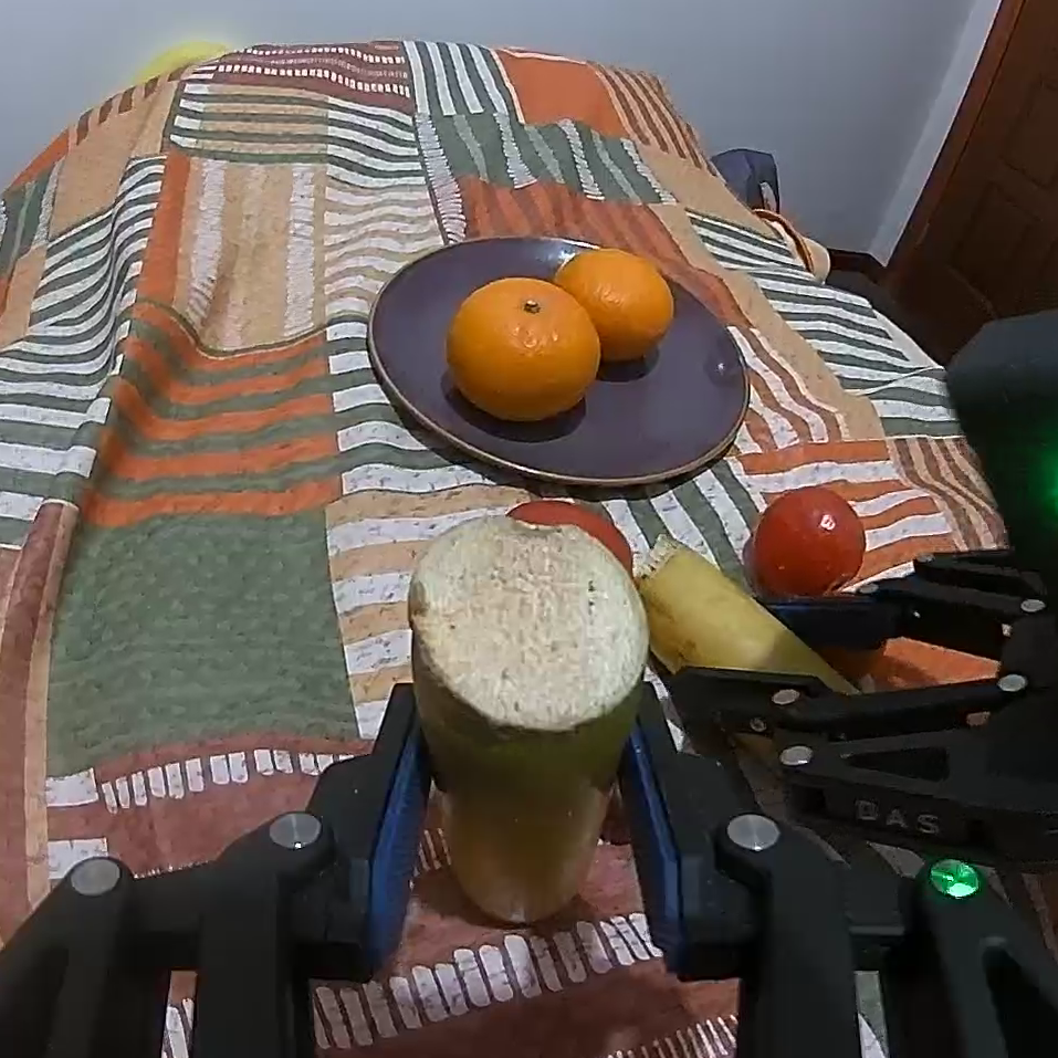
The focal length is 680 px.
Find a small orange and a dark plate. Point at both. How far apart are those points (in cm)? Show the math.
Small orange: pixel (523, 347), depth: about 27.5 cm
Dark plate: pixel (658, 417), depth: about 32.5 cm
Offset across the image: about 6.8 cm
Depth offset = 32.5 - 27.5 = 5.0 cm
Distance = sqrt(offset across the image^2 + depth offset^2) = sqrt(6.8^2 + 5.0^2) = 8.4 cm
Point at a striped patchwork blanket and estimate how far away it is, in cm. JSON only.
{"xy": [86, 572], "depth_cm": 21.2}
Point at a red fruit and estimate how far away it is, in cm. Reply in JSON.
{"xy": [805, 547], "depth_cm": 24.4}
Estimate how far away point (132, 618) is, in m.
0.205
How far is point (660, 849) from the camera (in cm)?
7.7
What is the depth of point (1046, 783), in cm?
9.9
